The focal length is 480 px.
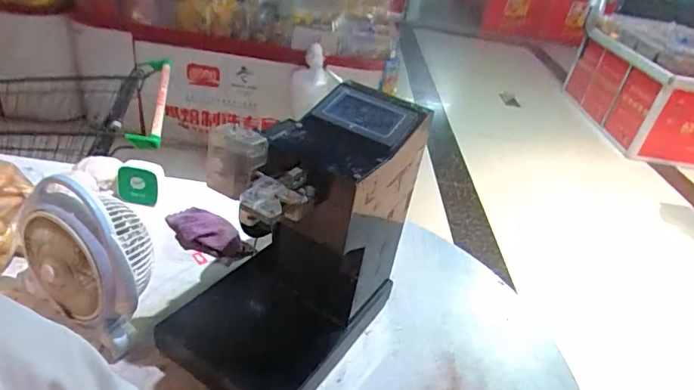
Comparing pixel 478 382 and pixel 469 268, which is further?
pixel 469 268

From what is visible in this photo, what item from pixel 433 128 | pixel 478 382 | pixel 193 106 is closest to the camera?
pixel 478 382

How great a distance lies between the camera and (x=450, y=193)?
2.741 m

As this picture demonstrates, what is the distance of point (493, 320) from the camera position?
3.092ft

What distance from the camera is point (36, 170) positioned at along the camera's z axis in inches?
44.97

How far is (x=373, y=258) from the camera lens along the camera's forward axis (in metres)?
0.754

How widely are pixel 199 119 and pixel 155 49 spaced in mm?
424

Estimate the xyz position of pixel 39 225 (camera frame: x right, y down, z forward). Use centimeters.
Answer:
(-46.1, 4.6, 71.3)

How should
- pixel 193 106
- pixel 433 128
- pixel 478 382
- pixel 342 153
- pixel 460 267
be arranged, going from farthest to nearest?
pixel 193 106
pixel 433 128
pixel 460 267
pixel 478 382
pixel 342 153

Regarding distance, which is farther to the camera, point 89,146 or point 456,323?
point 89,146

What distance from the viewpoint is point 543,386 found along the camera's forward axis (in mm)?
837

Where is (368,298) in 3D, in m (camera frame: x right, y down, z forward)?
(0.037, 0.178, 0.820)

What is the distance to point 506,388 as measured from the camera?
82.7cm

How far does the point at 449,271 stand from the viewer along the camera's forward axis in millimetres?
1022

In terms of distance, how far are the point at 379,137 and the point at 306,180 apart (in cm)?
12.2

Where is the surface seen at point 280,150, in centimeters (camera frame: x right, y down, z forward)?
(-8.8, -5.9, 62.9)

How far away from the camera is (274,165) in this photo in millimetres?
621

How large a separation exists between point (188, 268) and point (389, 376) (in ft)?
1.471

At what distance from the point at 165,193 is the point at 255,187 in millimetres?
626

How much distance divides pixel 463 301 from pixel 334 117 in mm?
502

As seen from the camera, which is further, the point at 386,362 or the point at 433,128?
the point at 433,128

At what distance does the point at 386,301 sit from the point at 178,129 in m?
2.087

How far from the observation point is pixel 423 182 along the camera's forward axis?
59.96 inches
